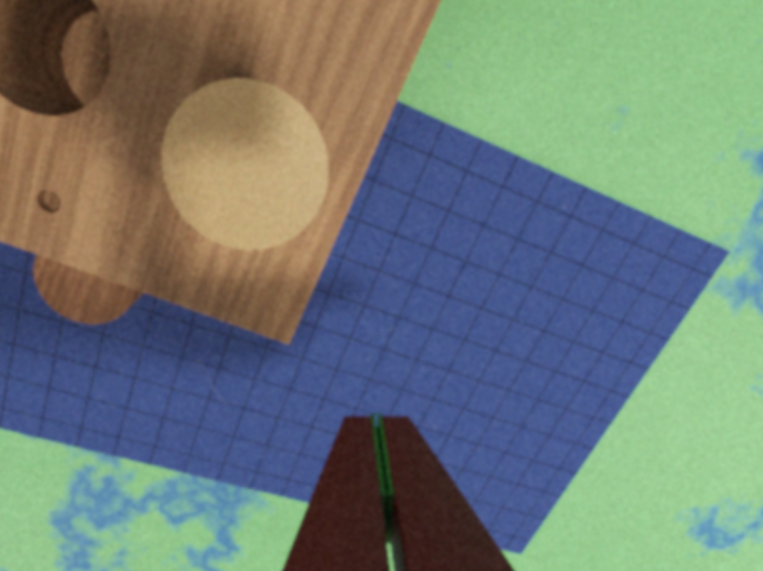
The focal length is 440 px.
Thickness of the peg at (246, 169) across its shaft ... 3 centimetres
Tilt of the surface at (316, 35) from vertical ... 90°
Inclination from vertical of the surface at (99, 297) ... 90°
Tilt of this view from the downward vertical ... 21°
